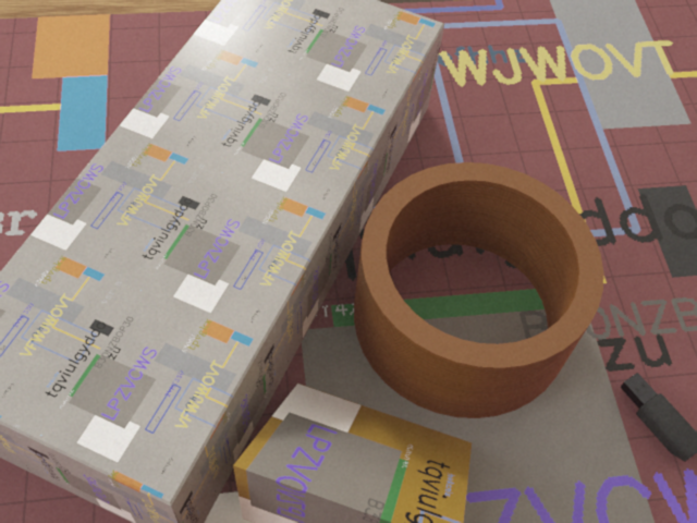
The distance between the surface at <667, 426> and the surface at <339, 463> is 13.9 centimetres.
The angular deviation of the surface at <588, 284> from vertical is 90°.
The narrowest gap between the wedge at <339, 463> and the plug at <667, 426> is 6.8 centimetres.
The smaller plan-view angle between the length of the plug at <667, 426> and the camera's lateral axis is 56°.
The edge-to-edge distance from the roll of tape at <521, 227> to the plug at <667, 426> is 2.4 centimetres.
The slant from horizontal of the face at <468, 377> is 90°.
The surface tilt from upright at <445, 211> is 0°.
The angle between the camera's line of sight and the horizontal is 57°.
